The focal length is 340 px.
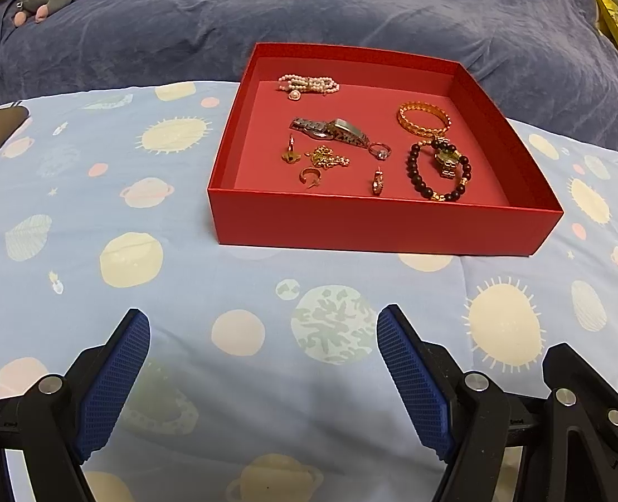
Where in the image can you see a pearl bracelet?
(310, 85)

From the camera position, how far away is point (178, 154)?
10.81 inches

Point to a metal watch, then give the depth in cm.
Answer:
[329,130], 29.6 cm

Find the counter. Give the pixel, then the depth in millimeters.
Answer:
(150,296), 195 millimeters

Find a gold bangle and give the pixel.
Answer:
(423, 116)

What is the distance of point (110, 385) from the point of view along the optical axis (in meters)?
0.07

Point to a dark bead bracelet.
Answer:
(437, 173)

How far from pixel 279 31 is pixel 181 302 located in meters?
0.69

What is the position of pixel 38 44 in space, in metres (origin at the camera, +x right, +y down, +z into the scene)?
(-0.733, -0.566, 0.601)

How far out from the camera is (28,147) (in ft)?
0.89

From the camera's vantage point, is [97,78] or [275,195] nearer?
[275,195]

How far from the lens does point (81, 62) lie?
0.65 metres

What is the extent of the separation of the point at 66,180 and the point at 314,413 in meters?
0.27

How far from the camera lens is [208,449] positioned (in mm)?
147

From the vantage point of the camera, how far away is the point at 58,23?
596 millimetres

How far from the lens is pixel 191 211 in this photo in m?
0.24

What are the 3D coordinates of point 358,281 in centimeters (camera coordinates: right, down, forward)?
(3.1, 1.9, 21.6)

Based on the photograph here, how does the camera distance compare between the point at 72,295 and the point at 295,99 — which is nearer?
the point at 72,295

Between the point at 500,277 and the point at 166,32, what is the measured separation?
0.82m

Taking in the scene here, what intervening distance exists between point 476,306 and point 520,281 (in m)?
0.05

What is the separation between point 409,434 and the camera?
16.1 cm

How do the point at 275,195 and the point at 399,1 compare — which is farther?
the point at 399,1

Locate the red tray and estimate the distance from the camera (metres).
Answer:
(375,222), 0.204 metres
